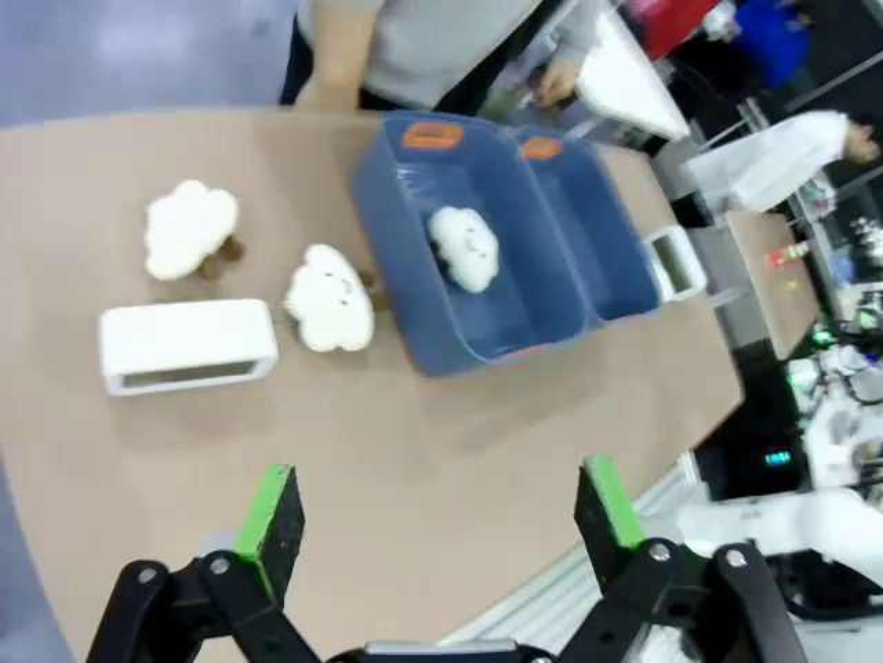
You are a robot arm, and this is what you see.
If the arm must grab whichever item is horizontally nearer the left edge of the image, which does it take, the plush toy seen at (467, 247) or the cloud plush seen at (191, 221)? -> The cloud plush.
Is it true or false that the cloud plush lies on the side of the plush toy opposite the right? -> True.
